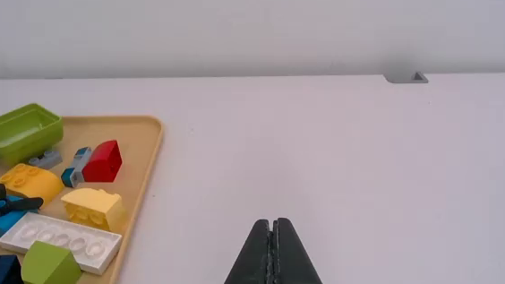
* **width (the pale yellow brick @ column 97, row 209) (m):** 0.032
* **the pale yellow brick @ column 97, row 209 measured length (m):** 0.053
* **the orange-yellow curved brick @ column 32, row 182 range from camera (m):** 0.334
